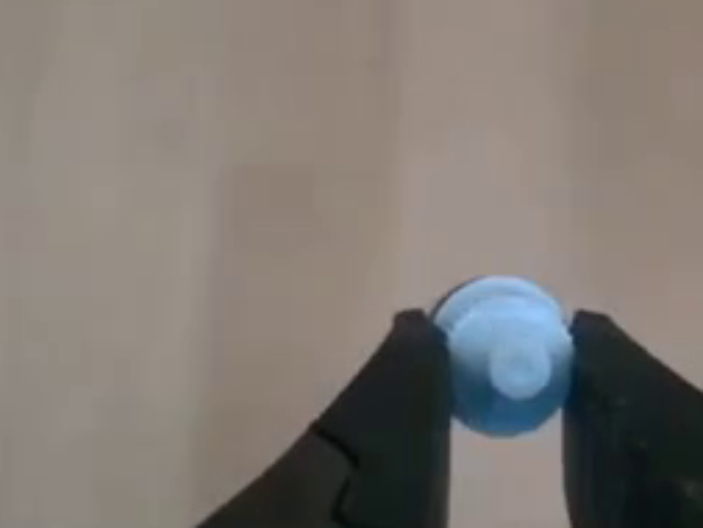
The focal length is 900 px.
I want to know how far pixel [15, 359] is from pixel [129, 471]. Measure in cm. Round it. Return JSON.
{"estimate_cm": 4}
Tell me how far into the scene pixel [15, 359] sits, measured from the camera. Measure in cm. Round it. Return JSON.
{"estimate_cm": 21}
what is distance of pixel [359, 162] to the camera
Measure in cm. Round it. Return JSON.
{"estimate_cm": 22}
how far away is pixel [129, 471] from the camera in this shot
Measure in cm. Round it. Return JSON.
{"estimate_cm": 21}
